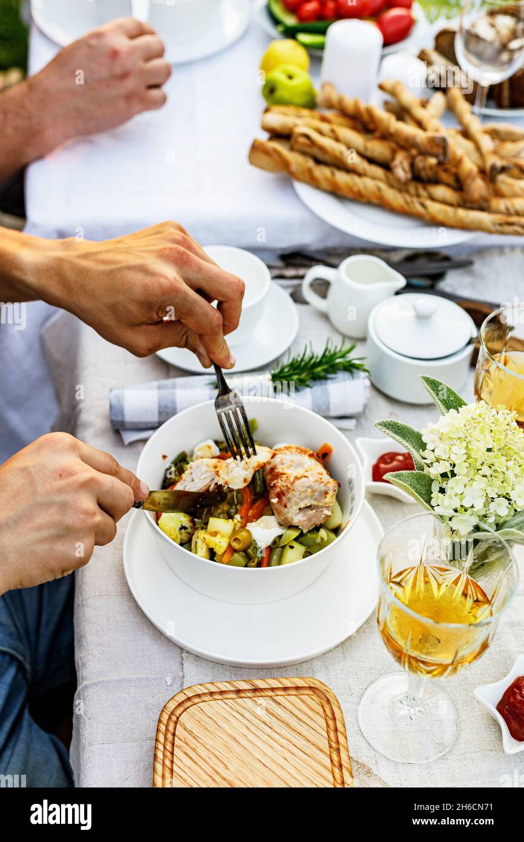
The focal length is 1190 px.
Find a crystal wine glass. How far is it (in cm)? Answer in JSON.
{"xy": [431, 630], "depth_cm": 76.8}
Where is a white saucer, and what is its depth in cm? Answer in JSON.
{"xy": [258, 623], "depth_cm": 90.2}
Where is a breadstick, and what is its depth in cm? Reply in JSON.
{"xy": [336, 132], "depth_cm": 122.3}
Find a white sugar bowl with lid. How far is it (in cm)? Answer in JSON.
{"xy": [418, 345], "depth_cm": 106.3}
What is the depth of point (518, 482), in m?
0.785
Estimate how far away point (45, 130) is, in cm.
126.3
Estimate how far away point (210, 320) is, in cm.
98.5
